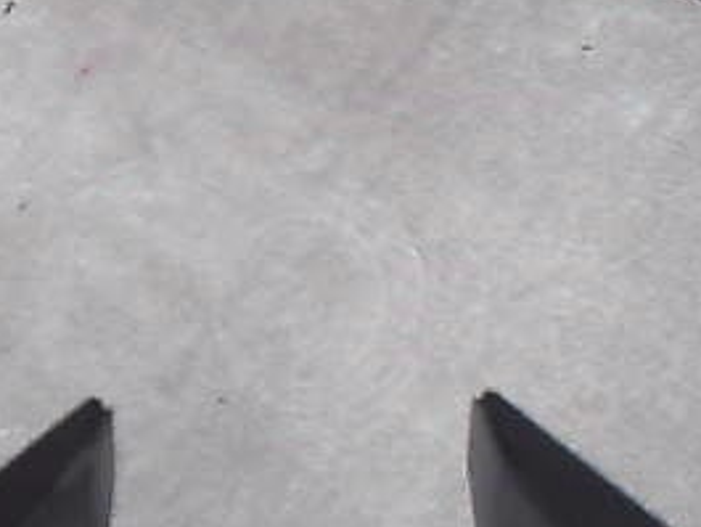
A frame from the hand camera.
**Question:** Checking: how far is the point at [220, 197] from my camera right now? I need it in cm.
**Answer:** 35.6

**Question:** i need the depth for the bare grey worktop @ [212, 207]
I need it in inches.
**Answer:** 14.0

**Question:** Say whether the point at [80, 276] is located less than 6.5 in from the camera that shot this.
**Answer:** no

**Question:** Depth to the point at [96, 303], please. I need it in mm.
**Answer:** 356

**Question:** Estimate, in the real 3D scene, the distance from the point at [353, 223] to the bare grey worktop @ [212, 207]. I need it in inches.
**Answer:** 1.7

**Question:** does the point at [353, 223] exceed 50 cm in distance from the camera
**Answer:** no

